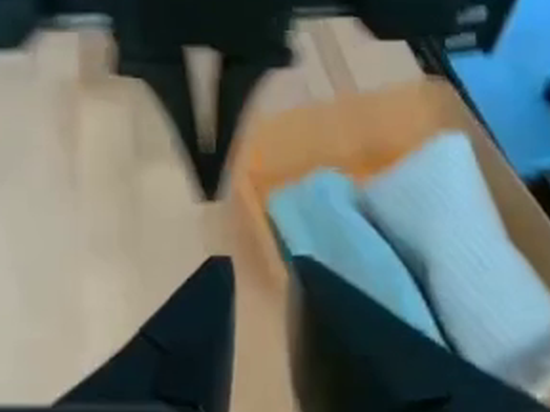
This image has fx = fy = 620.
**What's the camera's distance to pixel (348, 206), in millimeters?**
463 millimeters.

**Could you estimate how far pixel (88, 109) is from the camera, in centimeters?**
55.3 centimeters.

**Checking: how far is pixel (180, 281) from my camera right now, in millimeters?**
454 millimeters.

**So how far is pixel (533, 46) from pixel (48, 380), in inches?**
82.0 inches.

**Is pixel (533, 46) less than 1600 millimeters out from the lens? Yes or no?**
No.

